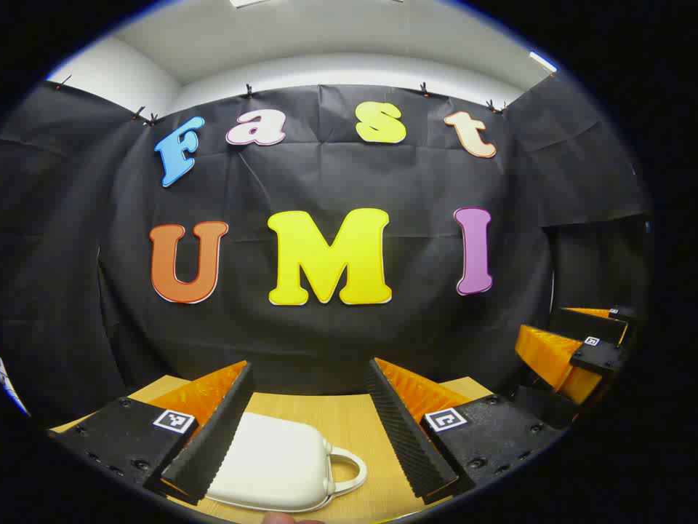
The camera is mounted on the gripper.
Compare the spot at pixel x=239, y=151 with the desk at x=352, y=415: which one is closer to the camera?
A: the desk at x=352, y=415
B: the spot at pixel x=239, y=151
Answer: A
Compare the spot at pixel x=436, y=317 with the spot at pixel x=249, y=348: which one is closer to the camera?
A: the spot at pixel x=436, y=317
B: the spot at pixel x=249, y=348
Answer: B
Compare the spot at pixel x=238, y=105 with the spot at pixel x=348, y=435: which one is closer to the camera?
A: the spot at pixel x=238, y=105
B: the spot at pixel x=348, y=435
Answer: B
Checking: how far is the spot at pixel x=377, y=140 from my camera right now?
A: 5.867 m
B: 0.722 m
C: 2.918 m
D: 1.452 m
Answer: B
